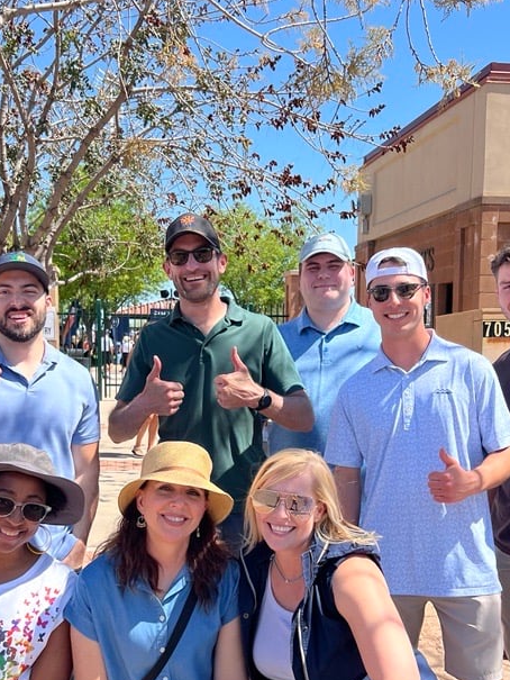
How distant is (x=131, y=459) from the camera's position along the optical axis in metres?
12.2

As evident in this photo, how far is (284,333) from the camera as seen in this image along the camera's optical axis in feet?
12.3

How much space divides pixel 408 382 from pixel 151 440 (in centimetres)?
835

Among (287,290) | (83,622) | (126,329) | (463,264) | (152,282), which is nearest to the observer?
(83,622)

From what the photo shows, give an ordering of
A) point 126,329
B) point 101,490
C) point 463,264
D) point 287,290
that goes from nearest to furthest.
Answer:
point 101,490 → point 463,264 → point 287,290 → point 126,329

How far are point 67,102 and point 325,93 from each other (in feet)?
15.0

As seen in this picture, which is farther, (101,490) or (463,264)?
(463,264)

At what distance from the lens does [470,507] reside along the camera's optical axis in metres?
2.79

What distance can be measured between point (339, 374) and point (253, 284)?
53746mm

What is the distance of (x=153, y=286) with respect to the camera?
43298 millimetres

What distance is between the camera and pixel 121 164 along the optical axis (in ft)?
34.4

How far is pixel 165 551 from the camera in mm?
2449

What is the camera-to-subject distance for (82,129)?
11.4 meters

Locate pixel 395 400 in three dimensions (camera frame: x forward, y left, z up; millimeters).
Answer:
(2846, -464, -202)

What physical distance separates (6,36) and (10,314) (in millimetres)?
8184

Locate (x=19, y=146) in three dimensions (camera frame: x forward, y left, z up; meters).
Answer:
(11.60, 3.10, 2.52)

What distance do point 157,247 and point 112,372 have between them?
45.2 ft

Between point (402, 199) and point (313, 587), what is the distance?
13.9 metres

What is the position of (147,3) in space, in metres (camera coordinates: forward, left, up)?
(8.57, 1.03, 3.18)

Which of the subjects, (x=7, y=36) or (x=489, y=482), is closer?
(x=489, y=482)

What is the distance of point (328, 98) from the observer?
7808 mm

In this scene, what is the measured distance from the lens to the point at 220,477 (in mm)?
3055
